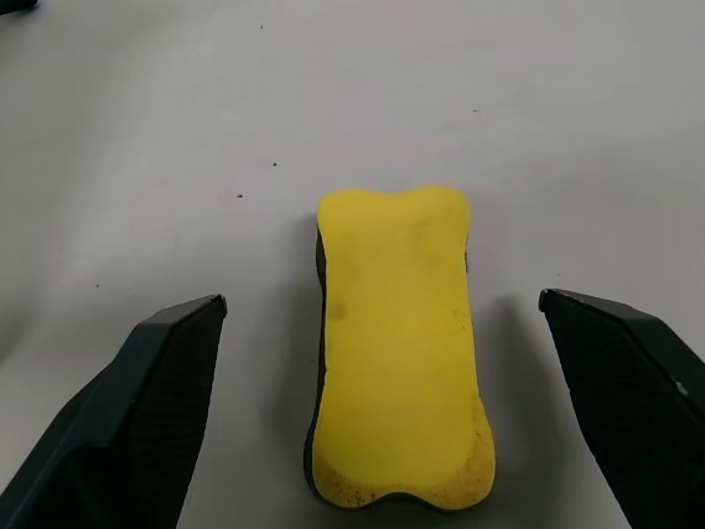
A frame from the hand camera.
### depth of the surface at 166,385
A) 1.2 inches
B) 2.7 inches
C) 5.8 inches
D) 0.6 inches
B

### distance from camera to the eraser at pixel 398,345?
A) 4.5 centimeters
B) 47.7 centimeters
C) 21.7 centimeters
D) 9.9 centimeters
D

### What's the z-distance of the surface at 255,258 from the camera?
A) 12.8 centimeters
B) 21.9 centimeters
A

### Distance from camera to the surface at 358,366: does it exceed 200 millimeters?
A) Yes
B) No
B

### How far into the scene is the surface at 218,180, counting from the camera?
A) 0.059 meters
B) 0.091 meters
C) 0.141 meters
C

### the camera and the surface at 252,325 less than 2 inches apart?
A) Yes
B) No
B

